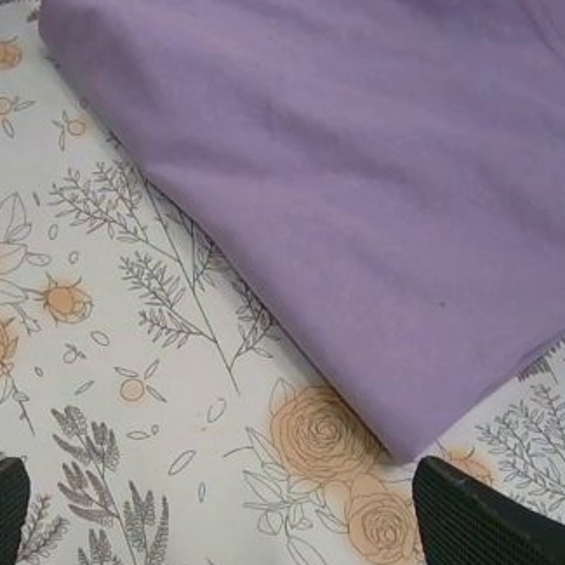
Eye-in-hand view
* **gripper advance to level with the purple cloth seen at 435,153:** 183 mm
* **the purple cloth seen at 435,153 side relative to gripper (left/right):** right
